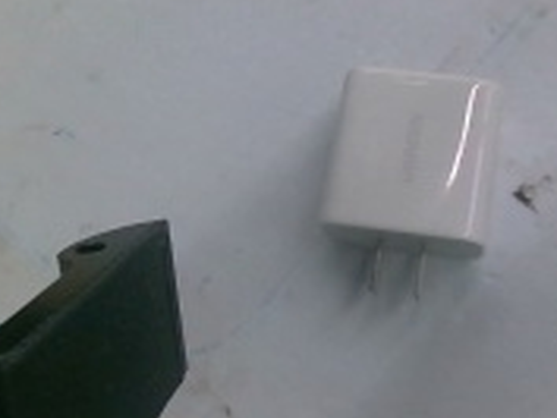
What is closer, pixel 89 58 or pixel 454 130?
pixel 454 130

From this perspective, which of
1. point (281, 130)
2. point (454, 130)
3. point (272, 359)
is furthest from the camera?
point (281, 130)

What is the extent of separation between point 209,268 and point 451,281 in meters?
0.07

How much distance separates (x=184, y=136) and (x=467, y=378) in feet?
0.39

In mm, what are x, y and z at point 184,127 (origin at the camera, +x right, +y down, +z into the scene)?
(-29, -26, 234)

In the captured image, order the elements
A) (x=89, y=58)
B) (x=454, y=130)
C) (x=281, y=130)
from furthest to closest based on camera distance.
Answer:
(x=89, y=58) → (x=281, y=130) → (x=454, y=130)

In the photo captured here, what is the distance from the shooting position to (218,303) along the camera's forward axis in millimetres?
215

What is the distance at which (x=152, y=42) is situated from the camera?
24.6 centimetres

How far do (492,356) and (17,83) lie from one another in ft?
0.59

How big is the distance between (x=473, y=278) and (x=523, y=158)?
0.136 feet

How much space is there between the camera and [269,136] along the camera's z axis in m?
0.23

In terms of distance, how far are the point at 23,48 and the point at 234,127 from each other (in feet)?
0.27

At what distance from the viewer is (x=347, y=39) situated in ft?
0.76

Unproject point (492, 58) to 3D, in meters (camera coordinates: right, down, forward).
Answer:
(0.070, -0.050, 0.217)

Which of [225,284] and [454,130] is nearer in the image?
[454,130]

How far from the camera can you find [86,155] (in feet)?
0.79

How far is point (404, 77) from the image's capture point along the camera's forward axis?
19.2cm

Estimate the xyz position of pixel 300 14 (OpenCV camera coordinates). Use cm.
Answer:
(0.9, -6.6, 23.7)

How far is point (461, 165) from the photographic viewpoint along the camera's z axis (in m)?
0.18

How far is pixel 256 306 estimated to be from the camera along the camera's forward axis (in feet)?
0.70

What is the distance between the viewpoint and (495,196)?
20.4 centimetres

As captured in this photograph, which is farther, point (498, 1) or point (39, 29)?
point (39, 29)

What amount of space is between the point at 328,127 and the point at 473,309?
7.5 cm
